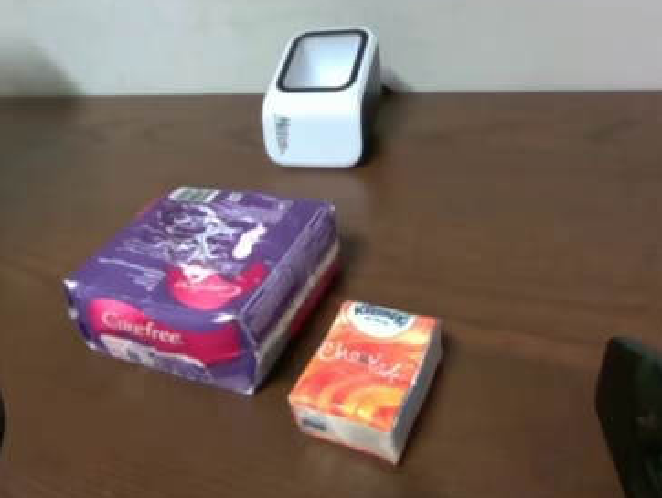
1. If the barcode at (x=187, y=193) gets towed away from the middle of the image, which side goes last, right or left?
Right
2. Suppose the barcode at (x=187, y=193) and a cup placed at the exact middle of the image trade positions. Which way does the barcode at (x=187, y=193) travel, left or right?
Right
